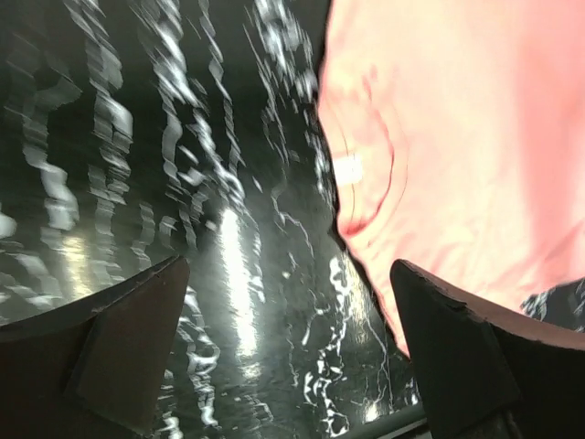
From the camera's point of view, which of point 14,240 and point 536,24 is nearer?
point 14,240

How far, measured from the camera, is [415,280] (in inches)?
4.89

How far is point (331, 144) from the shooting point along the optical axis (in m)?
0.368

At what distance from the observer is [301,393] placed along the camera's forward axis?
37.5 centimetres

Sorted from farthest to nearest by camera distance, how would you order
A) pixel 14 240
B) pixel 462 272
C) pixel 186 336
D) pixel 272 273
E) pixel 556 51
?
pixel 556 51
pixel 462 272
pixel 272 273
pixel 186 336
pixel 14 240

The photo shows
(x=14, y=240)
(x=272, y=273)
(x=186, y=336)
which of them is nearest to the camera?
(x=14, y=240)

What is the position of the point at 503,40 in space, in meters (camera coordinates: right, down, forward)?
(0.264, -0.230, 0.445)

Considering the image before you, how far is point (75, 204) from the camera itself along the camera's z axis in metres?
0.290

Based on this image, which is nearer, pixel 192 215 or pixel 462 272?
pixel 192 215

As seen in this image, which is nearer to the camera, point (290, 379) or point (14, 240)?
point (14, 240)

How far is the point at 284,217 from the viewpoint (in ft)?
1.167

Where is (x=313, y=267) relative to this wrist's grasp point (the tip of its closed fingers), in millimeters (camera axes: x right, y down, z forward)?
(23, 27, 221)

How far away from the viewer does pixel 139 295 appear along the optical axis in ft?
0.337

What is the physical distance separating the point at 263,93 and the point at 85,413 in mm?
310

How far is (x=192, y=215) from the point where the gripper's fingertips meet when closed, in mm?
198

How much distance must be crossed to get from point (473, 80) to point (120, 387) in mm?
481

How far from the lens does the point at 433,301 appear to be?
10.7 cm

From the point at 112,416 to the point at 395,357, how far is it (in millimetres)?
382

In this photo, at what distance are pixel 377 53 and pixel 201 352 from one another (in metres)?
0.356

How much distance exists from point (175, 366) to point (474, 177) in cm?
40.1

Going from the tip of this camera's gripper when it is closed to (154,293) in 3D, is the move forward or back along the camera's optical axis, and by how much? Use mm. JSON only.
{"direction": "back", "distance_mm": 35}

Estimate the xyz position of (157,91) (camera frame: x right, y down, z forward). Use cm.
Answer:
(-11.8, -11.3, 30.6)

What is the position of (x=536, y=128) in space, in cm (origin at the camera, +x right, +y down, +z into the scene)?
(32.7, -12.7, 47.6)

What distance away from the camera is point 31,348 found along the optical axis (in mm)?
61

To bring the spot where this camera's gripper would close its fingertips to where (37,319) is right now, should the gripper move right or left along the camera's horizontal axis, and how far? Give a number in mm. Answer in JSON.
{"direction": "left", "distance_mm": 56}

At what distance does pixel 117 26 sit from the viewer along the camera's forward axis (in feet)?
0.958

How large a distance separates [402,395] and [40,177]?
0.436 meters
